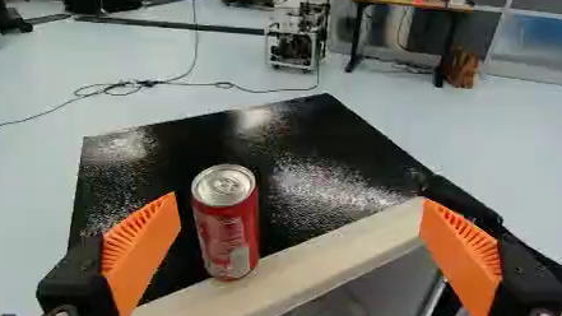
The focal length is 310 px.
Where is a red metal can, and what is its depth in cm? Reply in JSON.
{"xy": [224, 233], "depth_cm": 26.4}
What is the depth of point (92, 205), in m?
0.382
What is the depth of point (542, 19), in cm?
299.3
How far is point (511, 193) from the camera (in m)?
1.684
